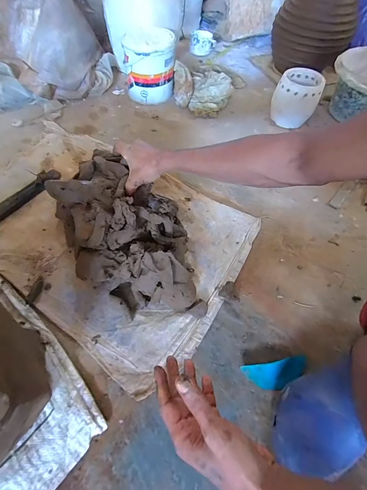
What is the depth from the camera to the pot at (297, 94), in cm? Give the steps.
Edges: (309, 69), (281, 128)
Actual span across the view ~ 20.9 cm
Span in the image = sqrt((309 - 281)**2 + (128 - 69)**2) = 65 px
Focal length ~ 270 px
Distance = focal length * actual span / span in the image = 270 * 20.9 / 65 = 86.8 cm
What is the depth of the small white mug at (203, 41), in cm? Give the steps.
Edges: (202, 29), (202, 56)
Actual span across the view ~ 11.9 cm
Span in the image = 56 - 29 = 27 px
Distance = focal length * actual span / span in the image = 270 * 11.9 / 27 = 119.0 cm
